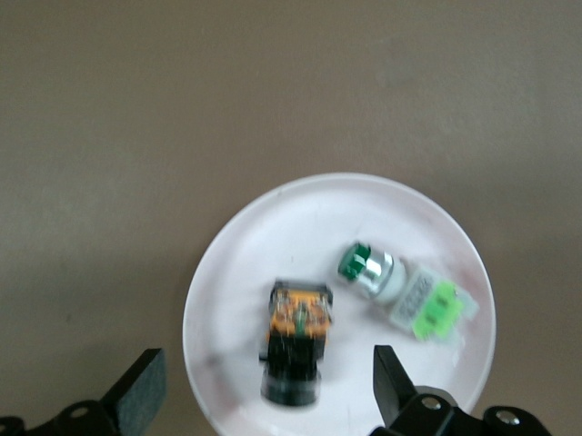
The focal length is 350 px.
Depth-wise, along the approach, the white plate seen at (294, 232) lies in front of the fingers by 0.05 metres.
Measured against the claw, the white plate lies right.
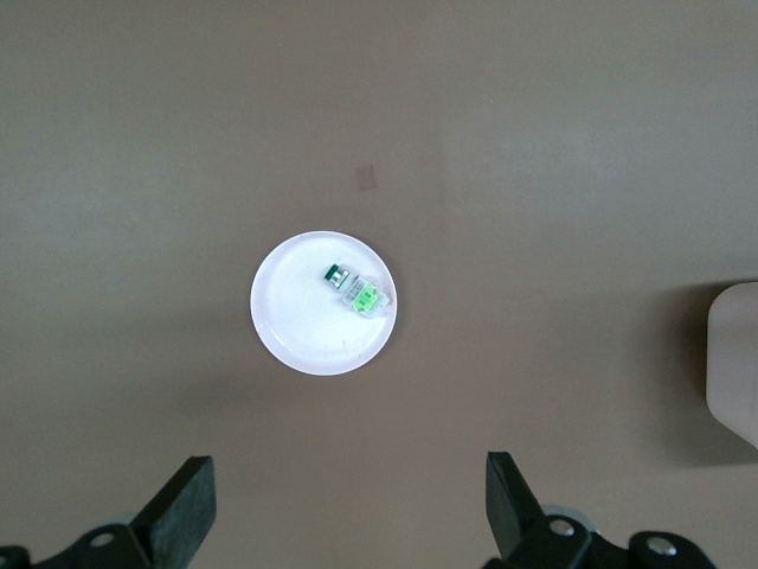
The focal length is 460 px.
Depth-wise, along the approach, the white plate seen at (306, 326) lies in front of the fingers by 0.43 metres.
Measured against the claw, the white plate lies left.
